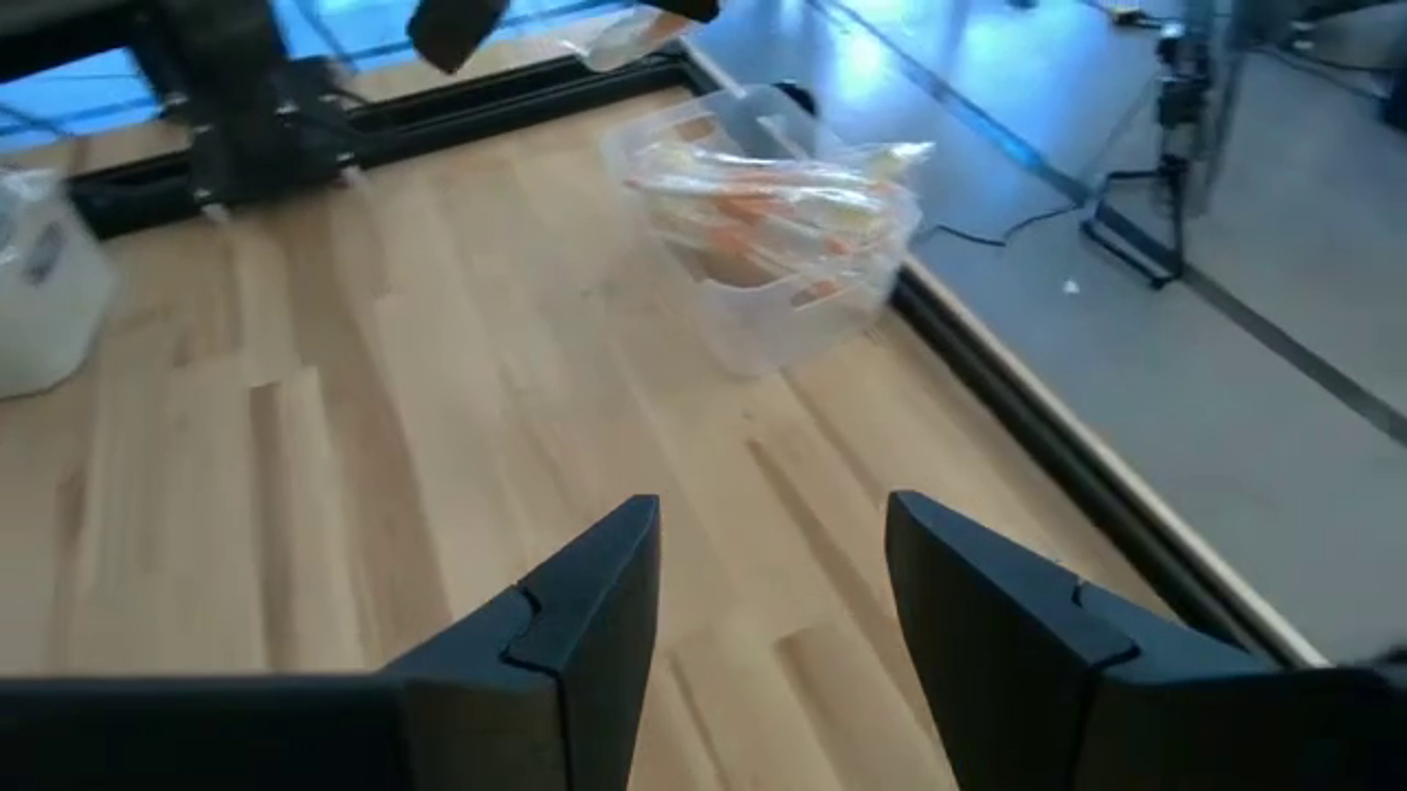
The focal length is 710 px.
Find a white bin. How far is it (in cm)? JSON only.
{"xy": [56, 273], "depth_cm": 45.4}
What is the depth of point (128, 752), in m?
0.035
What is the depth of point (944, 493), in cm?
39.2
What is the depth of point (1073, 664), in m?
0.060
